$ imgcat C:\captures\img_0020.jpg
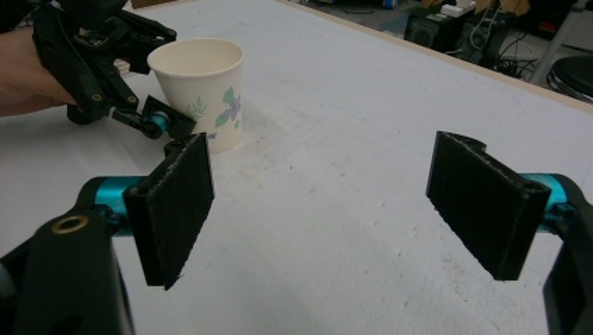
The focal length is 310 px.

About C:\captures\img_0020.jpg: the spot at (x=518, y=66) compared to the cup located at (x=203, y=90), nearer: The cup located at (x=203, y=90).
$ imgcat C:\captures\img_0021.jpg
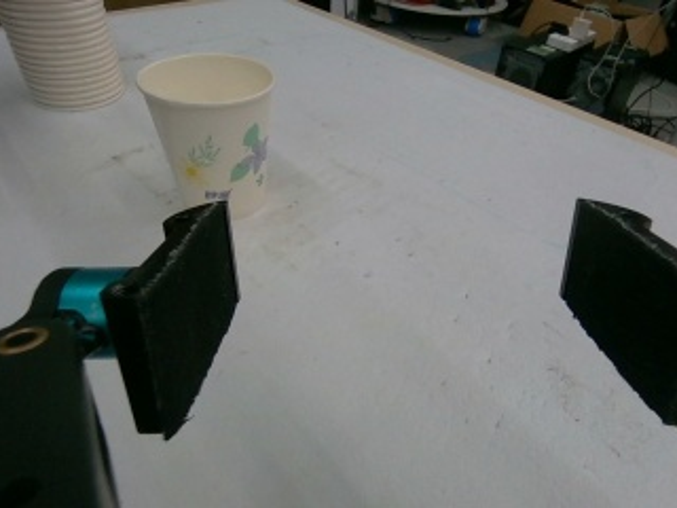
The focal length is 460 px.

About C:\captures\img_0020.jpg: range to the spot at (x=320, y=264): 7.8 inches.
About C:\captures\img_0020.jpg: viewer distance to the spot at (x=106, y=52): 9.3 inches.
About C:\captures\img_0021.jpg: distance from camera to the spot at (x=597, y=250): 3.8 inches.
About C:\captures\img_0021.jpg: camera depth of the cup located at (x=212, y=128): 9.4 inches.
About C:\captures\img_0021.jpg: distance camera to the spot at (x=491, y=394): 8.1 inches.
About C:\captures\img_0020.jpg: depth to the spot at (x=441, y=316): 6.9 inches.
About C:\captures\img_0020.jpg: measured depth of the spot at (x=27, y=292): 1.9 inches.
